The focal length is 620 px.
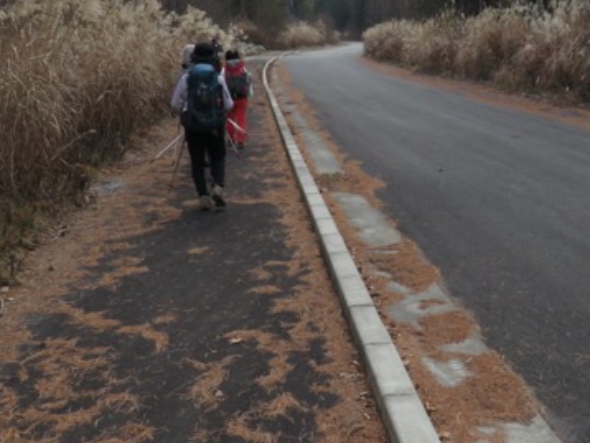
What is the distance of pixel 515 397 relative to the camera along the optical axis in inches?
120

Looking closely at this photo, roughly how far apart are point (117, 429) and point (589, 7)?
15.4 meters

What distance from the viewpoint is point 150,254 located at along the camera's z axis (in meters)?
5.64

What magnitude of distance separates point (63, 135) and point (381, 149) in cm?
448

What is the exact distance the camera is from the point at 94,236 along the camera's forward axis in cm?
615

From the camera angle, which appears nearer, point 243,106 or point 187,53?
point 187,53

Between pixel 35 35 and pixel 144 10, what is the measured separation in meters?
5.91

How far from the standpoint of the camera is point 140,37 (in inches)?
448

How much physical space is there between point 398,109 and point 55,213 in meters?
8.63

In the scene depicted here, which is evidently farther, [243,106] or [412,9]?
[412,9]

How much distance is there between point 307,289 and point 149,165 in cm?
520

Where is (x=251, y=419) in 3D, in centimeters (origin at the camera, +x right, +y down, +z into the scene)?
(-21, 98, 310)

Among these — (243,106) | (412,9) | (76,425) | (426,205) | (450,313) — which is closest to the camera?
(76,425)

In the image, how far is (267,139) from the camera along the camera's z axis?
11085 mm

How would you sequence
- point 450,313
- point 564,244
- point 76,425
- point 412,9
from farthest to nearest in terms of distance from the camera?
point 412,9 → point 564,244 → point 450,313 → point 76,425

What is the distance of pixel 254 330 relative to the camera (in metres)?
4.05

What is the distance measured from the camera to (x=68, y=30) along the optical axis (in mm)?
8503

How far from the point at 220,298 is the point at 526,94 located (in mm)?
12750

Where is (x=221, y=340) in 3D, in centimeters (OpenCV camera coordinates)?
(-45, 75, 395)

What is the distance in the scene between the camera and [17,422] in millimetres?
3252

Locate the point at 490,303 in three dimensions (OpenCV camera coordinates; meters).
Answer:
(1.33, 0.56, 4.11)

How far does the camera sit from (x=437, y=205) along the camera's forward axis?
6.44 metres

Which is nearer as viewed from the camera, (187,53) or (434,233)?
(434,233)
